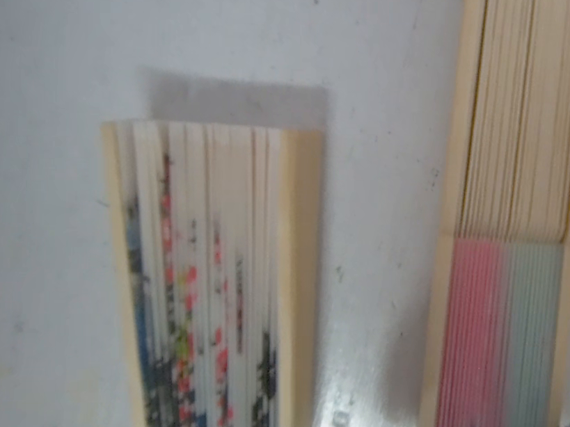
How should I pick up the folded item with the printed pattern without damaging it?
Grip it gently by its stiff outer sides and avoid pulling on the thin pleats.
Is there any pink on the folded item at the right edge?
Yes, part of its lower section is pink.
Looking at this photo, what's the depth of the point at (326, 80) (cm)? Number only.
10.1
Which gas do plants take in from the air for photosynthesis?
Carbon dioxide
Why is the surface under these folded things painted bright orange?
It isn't orange; the surface is a pale greyish white.
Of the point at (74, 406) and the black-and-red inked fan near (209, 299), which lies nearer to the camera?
black-and-red inked fan near (209, 299)
